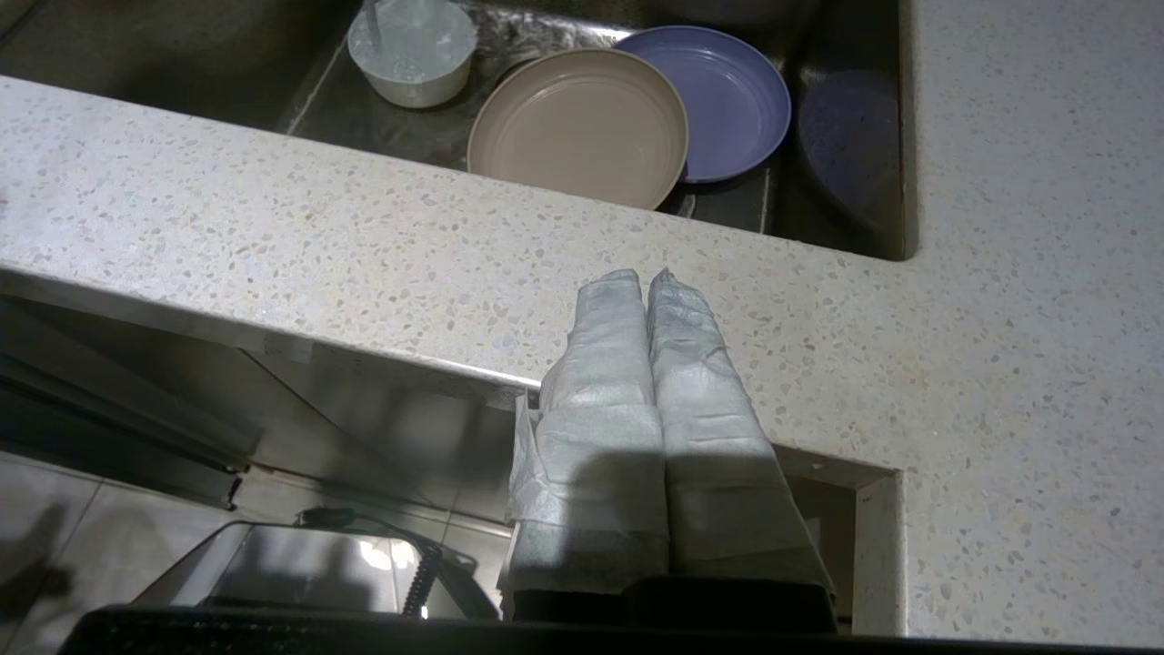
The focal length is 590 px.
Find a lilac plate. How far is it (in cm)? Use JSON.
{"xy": [737, 101], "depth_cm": 55.5}
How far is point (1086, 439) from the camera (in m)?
0.233
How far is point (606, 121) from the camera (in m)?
0.514
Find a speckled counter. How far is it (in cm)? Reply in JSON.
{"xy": [274, 246], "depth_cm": 25.4}
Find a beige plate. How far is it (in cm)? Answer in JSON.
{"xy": [577, 125], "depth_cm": 51.7}
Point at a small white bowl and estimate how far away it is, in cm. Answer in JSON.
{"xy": [414, 49], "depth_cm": 54.9}
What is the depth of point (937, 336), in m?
0.250
